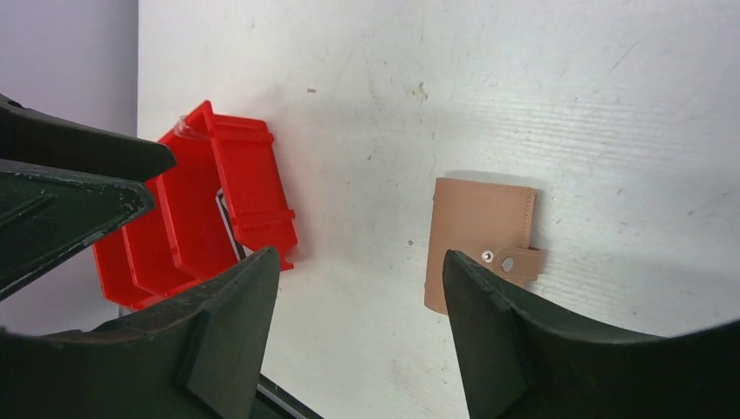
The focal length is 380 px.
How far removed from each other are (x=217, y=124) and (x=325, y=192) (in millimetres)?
124

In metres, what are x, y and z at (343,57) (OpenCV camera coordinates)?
(-0.023, -0.144, 0.359)

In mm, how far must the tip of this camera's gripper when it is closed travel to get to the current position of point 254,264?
44

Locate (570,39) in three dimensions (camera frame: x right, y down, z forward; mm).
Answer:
(134, -111, 247)

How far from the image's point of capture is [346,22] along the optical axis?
35.4cm

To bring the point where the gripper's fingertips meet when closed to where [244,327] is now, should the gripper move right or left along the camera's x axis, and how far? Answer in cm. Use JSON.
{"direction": "left", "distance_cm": 3.1}

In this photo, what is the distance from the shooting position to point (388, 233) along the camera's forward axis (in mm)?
345

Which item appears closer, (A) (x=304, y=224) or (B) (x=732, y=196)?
(B) (x=732, y=196)

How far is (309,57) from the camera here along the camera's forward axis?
384 mm

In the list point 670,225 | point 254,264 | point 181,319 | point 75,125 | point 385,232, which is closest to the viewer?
point 181,319

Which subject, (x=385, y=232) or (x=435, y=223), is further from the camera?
(x=385, y=232)

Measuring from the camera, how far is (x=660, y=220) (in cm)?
22.7

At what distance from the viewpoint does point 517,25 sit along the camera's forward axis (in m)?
0.27

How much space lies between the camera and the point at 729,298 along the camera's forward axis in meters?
0.21

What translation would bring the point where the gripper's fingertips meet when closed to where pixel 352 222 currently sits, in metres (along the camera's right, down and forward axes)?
(-0.011, -0.005, 0.220)

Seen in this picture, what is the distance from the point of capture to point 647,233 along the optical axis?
0.23m

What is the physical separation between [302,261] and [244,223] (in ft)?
0.28

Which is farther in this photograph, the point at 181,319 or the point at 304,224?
the point at 304,224

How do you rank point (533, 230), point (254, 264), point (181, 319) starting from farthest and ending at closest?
point (533, 230) → point (254, 264) → point (181, 319)

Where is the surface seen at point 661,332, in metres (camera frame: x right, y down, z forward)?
(0.182, 0.076, 0.231)

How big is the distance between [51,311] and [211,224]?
397mm

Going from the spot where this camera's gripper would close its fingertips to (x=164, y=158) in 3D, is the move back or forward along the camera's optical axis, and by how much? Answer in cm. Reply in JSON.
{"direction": "forward", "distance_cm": 6.9}

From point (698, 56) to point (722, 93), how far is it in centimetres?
2.5

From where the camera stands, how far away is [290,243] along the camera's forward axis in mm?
407

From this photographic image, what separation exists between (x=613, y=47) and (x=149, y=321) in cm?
28.2

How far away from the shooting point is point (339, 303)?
388 mm

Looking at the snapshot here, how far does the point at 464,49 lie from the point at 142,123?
0.55 m
